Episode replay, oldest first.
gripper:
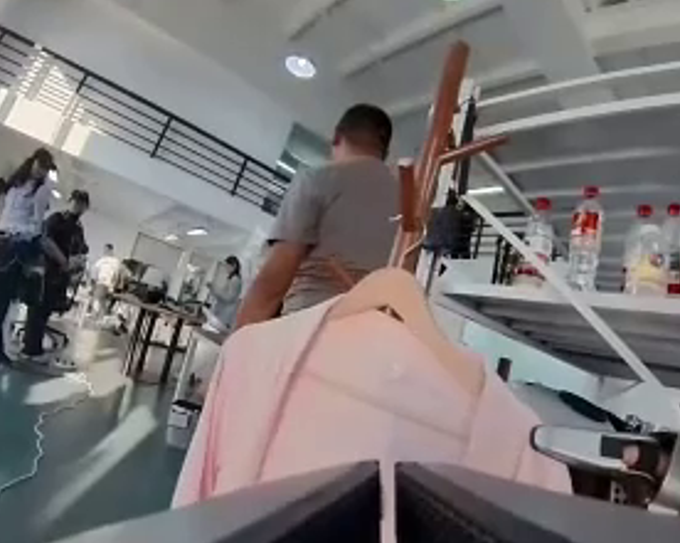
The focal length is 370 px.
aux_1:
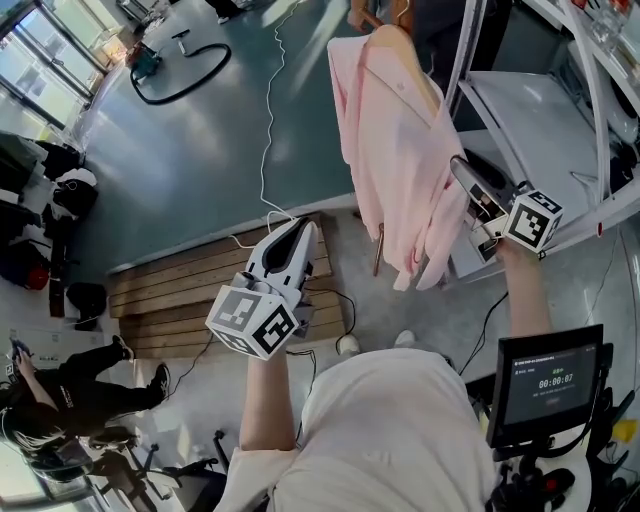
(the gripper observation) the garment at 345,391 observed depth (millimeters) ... 405
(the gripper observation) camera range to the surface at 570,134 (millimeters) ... 790
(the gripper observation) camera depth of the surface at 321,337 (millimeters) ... 445
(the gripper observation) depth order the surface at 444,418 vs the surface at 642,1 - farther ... surface at 642,1
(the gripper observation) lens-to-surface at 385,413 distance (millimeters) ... 376
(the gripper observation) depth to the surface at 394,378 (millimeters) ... 380
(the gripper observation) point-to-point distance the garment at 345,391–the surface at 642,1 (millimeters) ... 2045
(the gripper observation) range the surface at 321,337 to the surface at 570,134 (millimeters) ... 802
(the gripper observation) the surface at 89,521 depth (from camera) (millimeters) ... 1231
